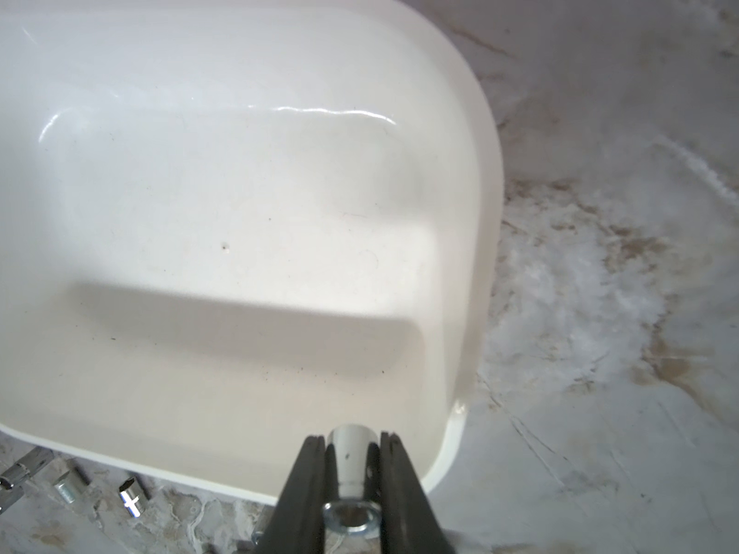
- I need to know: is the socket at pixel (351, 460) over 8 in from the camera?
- no
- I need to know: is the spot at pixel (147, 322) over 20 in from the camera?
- no
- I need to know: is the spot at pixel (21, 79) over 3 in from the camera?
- yes
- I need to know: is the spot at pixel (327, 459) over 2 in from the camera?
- yes
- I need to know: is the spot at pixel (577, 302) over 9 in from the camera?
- no
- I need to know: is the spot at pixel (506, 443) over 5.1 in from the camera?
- yes
